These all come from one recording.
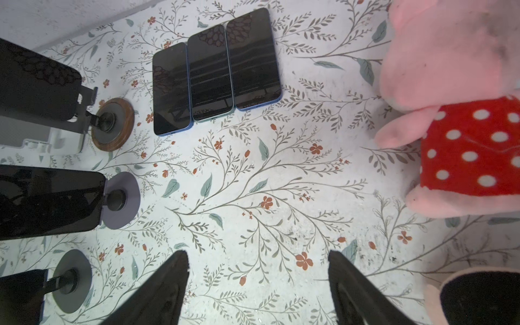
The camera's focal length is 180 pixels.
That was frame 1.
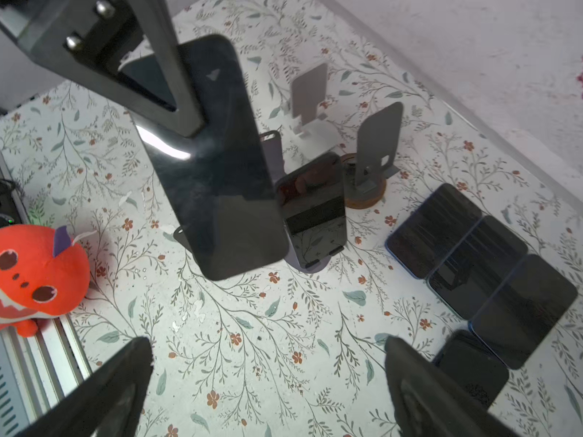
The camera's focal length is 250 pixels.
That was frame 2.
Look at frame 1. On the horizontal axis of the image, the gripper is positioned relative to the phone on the right.
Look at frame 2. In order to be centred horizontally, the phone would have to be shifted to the left.
